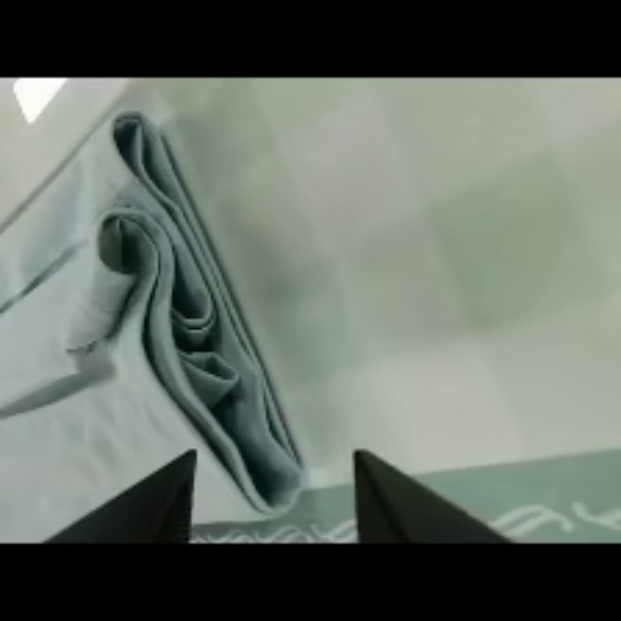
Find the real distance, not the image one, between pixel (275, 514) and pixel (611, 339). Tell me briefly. My estimate is 149 millimetres.
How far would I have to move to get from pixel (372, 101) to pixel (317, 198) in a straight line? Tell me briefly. Just about 37 millimetres.
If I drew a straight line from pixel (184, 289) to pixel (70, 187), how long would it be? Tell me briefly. ~80 millimetres
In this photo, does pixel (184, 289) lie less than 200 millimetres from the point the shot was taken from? No
